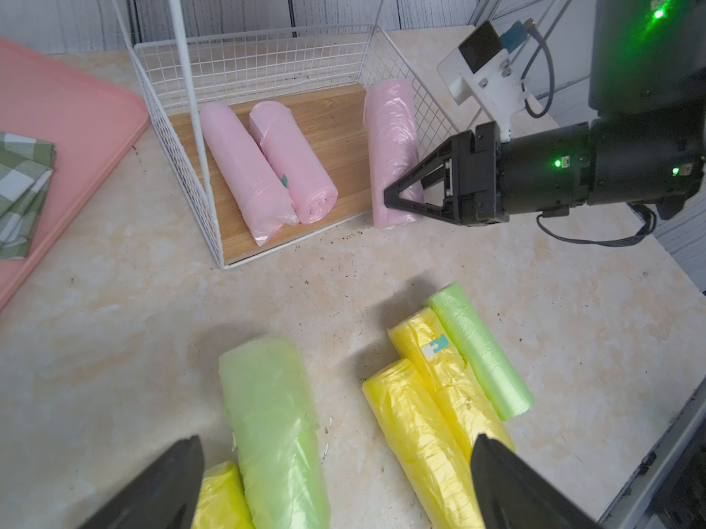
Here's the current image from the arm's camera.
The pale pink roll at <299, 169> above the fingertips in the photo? yes
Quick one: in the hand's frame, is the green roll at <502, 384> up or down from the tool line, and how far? 4.5 in down
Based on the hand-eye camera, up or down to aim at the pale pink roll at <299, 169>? up
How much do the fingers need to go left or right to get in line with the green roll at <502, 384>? 6.2 in right
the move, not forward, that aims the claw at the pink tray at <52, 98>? 11.6 in left, then 4.2 in up
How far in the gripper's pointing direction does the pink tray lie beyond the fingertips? roughly 11.9 in
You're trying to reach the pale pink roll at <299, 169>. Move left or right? left
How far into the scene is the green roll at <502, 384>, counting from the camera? roughly 10.7 in
